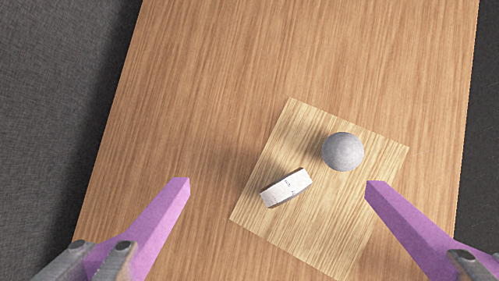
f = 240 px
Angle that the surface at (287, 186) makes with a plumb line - 85 deg
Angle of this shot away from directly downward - 13 deg
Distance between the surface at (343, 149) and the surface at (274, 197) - 129 mm
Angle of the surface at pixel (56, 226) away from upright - 0 deg
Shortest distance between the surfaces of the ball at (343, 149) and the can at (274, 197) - 36 mm
